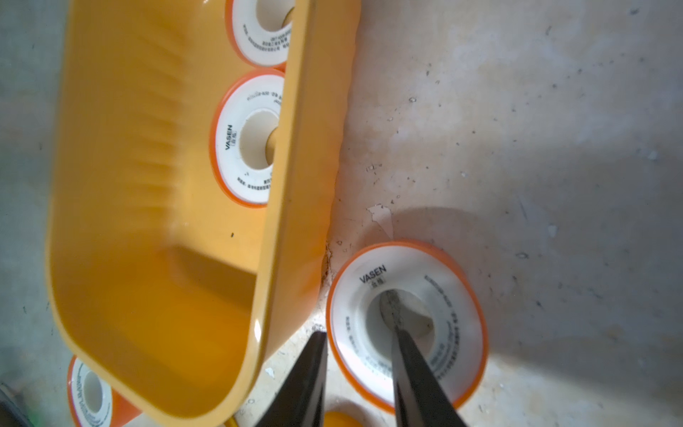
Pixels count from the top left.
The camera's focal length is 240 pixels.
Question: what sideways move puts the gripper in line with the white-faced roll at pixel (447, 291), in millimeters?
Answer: Right 40 millimeters.

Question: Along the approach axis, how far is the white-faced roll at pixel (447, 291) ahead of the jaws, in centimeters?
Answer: 1.1 centimeters.

